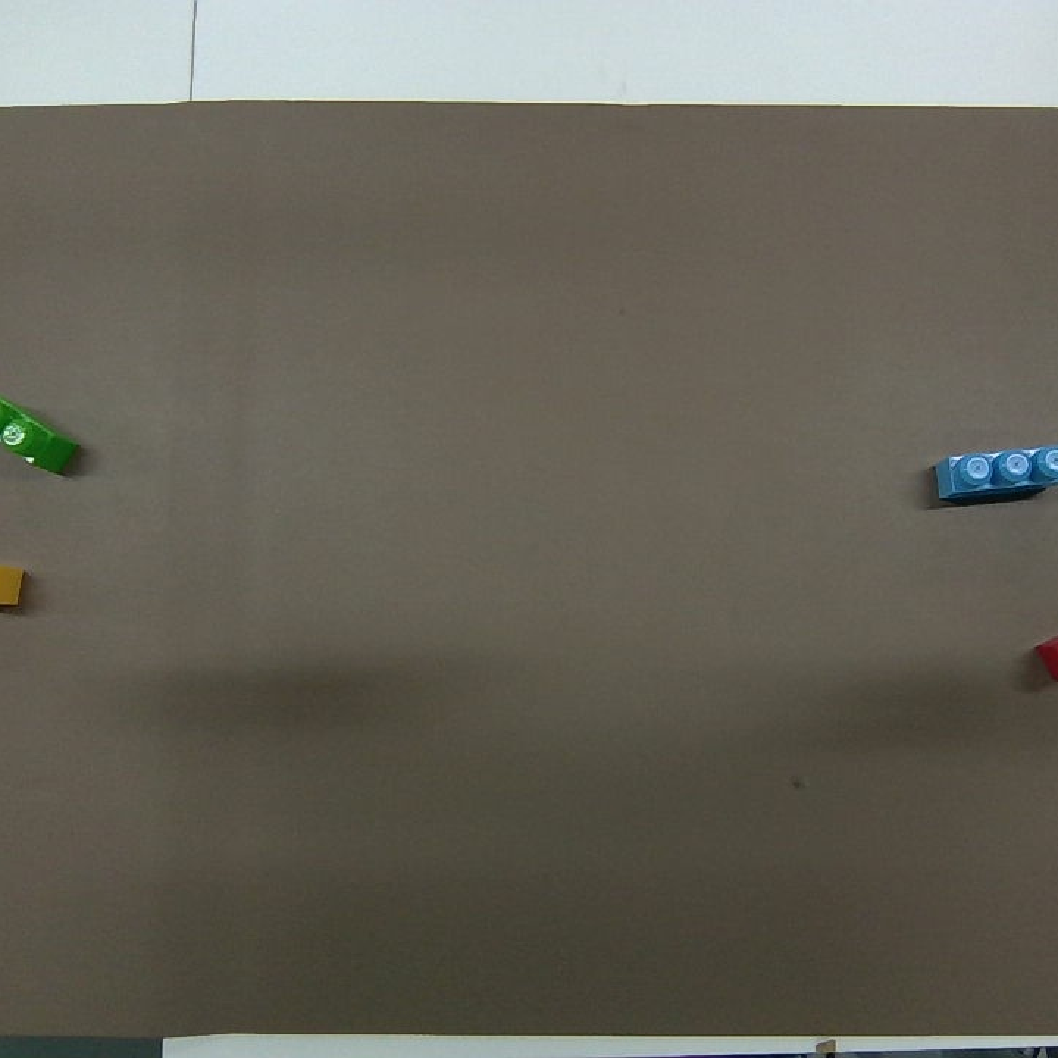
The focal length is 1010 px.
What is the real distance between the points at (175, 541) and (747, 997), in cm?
60.4
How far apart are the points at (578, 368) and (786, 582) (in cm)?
25.8
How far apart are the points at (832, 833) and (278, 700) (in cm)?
47.5
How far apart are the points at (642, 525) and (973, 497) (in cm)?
28.2
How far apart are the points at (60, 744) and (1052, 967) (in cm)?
83.4
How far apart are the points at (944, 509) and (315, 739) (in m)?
0.56
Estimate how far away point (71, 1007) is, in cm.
80.9
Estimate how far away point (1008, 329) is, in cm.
87.9
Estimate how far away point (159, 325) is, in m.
0.88
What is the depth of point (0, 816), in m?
0.83
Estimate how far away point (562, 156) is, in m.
0.89
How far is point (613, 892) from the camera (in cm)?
82.4
